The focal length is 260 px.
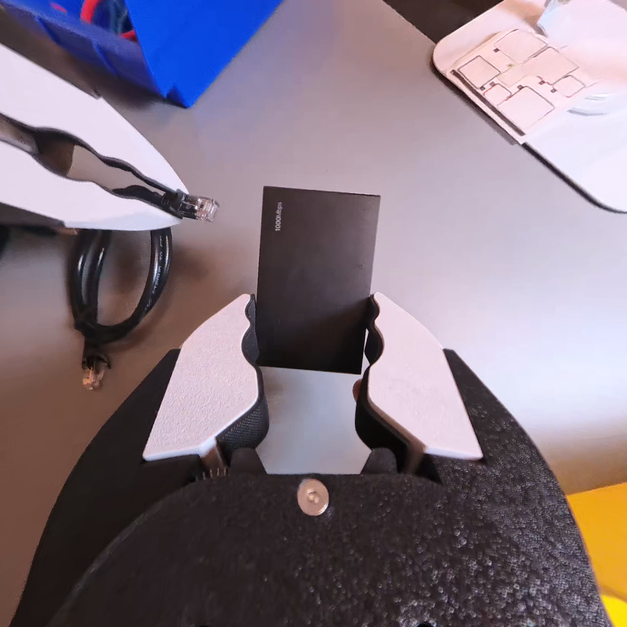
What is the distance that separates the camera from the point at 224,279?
210 mm

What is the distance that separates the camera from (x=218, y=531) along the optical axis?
4.5 cm

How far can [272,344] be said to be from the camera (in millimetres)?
124

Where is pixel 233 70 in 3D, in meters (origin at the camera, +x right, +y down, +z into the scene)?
(-0.080, -0.244, 0.264)

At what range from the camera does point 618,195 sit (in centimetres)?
19.6

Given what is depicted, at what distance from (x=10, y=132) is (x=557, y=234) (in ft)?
1.14

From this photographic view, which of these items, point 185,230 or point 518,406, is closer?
point 518,406

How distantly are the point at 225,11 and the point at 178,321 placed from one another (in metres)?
0.28

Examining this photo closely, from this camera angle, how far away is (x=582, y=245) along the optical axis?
0.634 ft

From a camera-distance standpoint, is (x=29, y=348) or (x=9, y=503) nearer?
(x=9, y=503)

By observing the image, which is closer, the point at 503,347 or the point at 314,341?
the point at 314,341

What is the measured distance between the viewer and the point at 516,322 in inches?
7.23

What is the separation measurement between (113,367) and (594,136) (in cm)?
41.7

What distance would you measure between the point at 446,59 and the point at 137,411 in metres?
0.35

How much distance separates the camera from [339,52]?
259 millimetres

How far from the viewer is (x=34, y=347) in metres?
0.21

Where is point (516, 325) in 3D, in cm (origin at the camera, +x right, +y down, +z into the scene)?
(14.1, 0.8, 18.3)

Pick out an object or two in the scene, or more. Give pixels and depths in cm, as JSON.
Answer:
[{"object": "plug", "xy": [203, 207], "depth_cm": 14.6}, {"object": "blue bin", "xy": [190, 44], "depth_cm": 22.2}]
